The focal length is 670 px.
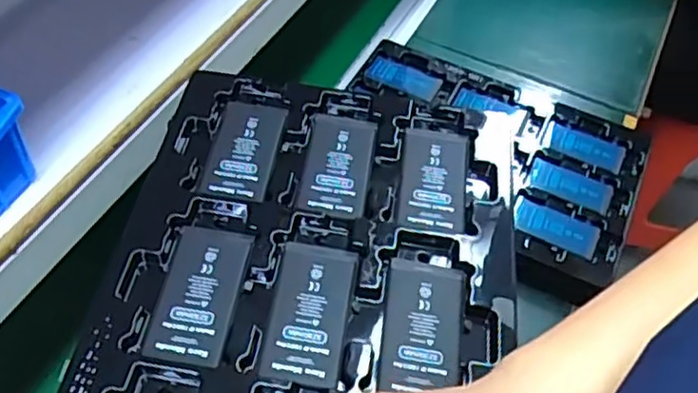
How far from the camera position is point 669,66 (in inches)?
43.27

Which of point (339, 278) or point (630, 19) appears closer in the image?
point (339, 278)

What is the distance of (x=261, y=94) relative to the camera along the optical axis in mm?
475

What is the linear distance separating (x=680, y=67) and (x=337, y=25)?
0.56 metres

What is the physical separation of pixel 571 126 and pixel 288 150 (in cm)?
42.7

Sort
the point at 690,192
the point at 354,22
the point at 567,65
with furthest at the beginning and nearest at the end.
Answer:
1. the point at 690,192
2. the point at 354,22
3. the point at 567,65

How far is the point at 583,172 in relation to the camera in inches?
28.38

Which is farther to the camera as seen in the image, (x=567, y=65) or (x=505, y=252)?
(x=567, y=65)

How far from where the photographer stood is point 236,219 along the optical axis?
409 millimetres

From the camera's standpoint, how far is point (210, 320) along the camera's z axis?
36.2 cm

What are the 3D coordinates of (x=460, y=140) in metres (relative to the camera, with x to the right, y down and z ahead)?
(0.075, -0.038, 0.457)

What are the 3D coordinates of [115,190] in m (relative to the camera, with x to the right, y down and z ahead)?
(-0.166, -0.004, 0.473)

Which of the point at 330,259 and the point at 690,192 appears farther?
the point at 690,192

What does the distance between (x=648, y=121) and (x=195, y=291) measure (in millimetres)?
1050

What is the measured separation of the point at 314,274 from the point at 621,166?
464 millimetres

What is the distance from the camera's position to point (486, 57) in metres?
0.86

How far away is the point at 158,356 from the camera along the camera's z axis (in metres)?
0.35

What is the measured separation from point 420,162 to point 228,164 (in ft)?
0.41

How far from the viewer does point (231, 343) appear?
353 millimetres

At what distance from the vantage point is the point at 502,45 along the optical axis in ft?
2.88

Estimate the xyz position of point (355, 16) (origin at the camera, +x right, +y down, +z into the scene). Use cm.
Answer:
(0.9, -27.2, 101.7)

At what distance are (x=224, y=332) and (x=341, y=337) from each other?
0.206 feet

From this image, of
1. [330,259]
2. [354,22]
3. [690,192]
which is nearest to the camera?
[330,259]
